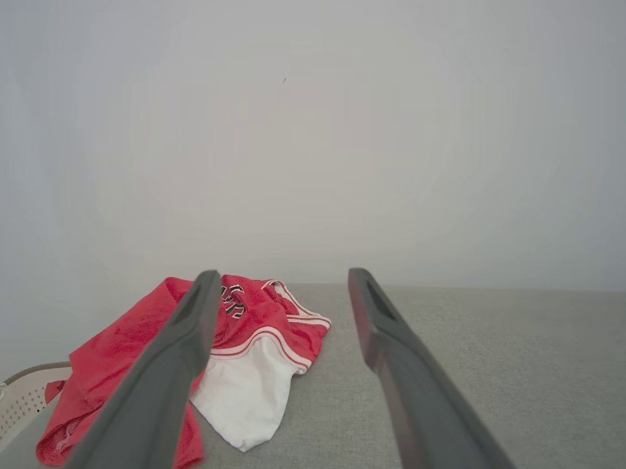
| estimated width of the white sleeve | 3.3 inches |
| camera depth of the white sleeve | 11.4 inches |
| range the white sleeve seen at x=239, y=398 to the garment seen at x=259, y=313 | 3.6 inches |
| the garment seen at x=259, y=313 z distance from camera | 14.2 inches |
